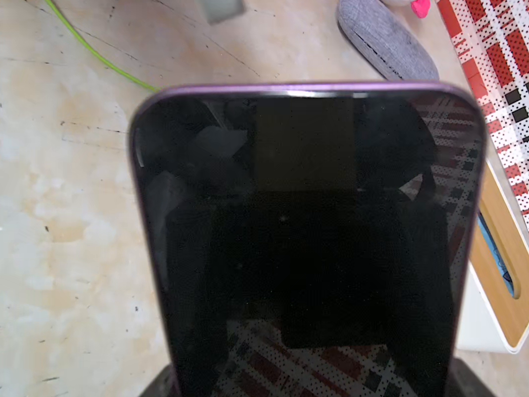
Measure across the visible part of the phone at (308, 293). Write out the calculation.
True span ≈ 7.3 cm
Edges: (157, 293), (462, 293)
Span in pixels = 462 - 157 = 305 px
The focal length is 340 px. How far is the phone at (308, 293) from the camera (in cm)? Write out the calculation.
Depth = focal length × true span / span in pixels = 340 × 7.3 / 305 = 8.1 cm
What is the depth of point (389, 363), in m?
0.085
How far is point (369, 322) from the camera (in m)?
0.082
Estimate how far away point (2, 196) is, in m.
0.192
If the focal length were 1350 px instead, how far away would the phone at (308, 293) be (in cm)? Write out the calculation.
Depth = focal length × true span / span in pixels = 1350 × 7.3 / 305 = 32.3 cm
